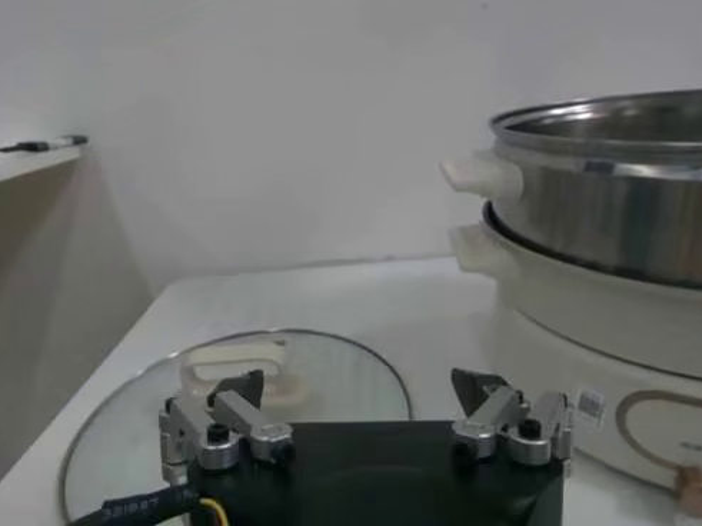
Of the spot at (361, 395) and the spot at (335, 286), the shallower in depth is the spot at (361, 395).
